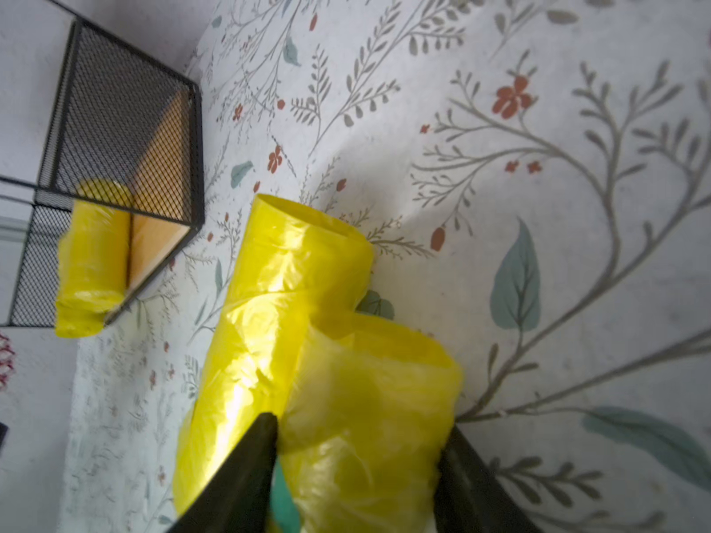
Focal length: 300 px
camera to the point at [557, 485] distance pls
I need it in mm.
Its depth is about 84 mm.

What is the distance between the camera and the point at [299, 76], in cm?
Approximately 19.4 cm.

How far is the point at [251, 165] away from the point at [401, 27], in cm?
Looks like 13.2 cm.

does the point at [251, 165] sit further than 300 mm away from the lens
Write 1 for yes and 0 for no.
0

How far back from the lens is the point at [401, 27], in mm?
142 mm or so.

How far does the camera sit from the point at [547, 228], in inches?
Roughly 3.7 in from the viewpoint.

